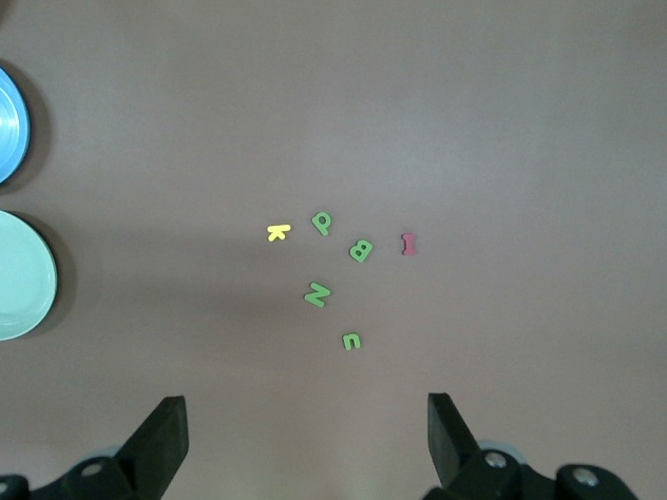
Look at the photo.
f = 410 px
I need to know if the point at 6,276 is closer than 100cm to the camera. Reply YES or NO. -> YES
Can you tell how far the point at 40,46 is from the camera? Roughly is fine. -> 57cm
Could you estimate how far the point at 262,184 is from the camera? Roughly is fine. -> 60cm
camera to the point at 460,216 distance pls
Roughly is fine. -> 60cm
